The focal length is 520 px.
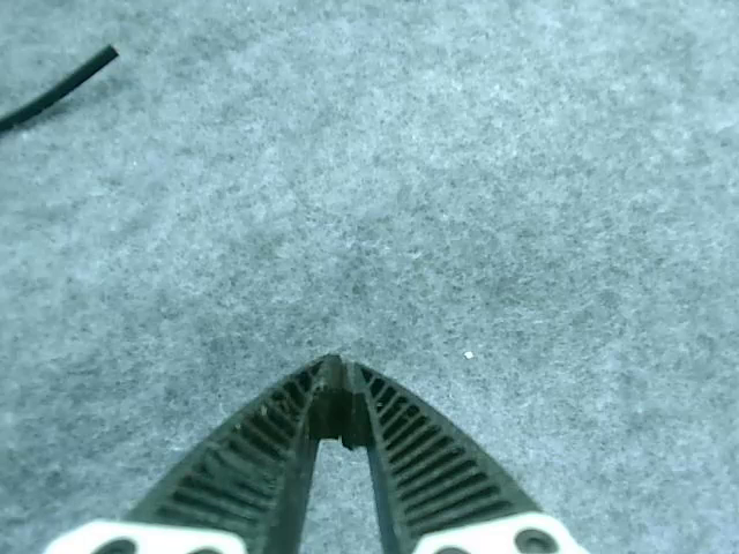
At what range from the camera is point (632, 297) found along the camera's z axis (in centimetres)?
16.1

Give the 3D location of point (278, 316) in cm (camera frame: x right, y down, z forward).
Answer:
(-3.1, 1.1, 14.9)

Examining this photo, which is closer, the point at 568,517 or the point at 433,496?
the point at 433,496

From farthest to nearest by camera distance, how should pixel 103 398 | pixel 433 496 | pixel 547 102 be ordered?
1. pixel 547 102
2. pixel 103 398
3. pixel 433 496

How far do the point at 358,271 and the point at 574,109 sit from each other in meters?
0.094

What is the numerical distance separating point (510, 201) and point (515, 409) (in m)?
0.064

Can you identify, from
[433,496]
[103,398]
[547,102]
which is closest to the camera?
[433,496]

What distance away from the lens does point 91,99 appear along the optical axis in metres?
0.162

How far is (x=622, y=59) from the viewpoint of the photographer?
186 millimetres

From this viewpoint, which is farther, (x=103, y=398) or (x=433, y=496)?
(x=103, y=398)

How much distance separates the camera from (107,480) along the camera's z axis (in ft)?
0.441

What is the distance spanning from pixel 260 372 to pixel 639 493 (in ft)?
0.363

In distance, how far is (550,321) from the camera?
0.156 m

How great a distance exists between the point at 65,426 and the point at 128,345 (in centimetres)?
2.5

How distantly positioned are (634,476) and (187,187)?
15.4 cm

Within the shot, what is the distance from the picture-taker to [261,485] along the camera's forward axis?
85 millimetres

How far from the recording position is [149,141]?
0.161m

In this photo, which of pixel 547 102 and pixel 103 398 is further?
pixel 547 102

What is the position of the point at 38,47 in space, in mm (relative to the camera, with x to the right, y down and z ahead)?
(-111, -73, 165)

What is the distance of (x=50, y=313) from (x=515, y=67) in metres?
0.164

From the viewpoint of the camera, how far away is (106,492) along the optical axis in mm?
134

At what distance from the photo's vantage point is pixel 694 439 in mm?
151

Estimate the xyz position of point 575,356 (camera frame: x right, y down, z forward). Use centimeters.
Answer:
(5.6, 2.3, 15.4)
